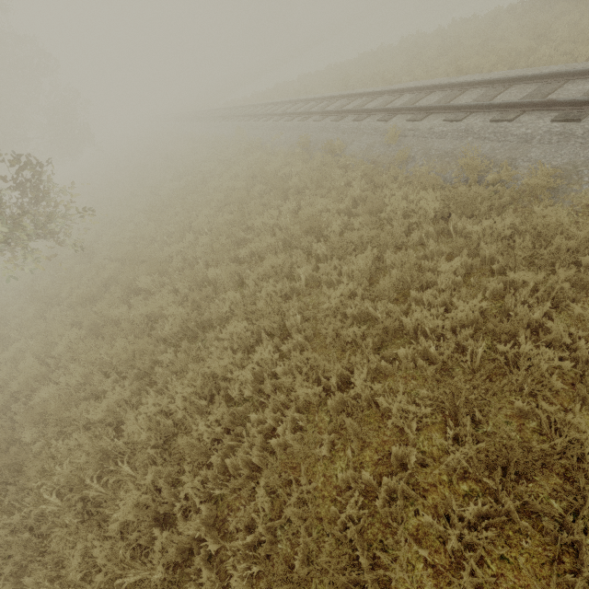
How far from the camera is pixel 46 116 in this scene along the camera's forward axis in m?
27.2

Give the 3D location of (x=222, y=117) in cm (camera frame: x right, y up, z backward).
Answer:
(-529, 1296, -2155)

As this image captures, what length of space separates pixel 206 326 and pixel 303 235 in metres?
2.92

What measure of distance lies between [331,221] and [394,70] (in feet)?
40.0

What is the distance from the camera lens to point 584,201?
15.4 feet

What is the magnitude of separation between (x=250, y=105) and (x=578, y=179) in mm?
20364

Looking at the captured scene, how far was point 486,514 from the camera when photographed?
9.07ft

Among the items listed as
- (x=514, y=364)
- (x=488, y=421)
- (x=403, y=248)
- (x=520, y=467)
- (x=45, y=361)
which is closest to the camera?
(x=520, y=467)

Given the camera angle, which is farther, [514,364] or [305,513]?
[514,364]

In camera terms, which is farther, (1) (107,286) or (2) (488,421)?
(1) (107,286)

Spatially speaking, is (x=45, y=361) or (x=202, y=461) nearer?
(x=202, y=461)

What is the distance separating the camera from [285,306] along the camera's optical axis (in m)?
5.20

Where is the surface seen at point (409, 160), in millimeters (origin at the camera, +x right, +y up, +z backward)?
(2908, 3371, -7414)

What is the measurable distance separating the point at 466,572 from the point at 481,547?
0.82ft

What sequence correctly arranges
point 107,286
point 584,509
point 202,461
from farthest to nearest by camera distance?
1. point 107,286
2. point 202,461
3. point 584,509

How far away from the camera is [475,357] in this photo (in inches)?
142

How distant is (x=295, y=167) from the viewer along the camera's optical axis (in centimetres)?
1005

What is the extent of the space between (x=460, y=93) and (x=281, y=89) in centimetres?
1717

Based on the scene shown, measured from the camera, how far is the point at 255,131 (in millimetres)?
15633

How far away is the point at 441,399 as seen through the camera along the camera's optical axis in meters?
3.26

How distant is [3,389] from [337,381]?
8074 mm

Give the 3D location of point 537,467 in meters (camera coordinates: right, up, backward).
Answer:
(2.39, -1.69, -2.89)
